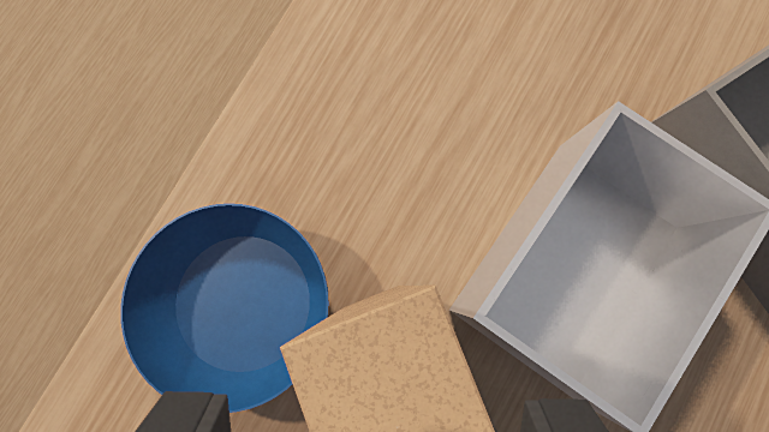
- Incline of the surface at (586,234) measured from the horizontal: 0 degrees
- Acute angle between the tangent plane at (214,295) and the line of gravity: 90 degrees
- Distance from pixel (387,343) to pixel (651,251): 33.6 cm
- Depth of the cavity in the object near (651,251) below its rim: 9.4 cm
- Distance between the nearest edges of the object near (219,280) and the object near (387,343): 0.8 cm
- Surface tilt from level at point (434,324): 0 degrees
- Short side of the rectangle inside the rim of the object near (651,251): 10.8 cm
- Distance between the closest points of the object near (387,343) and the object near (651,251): 3.1 cm
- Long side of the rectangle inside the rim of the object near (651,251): 15.5 cm
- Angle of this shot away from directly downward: 8 degrees
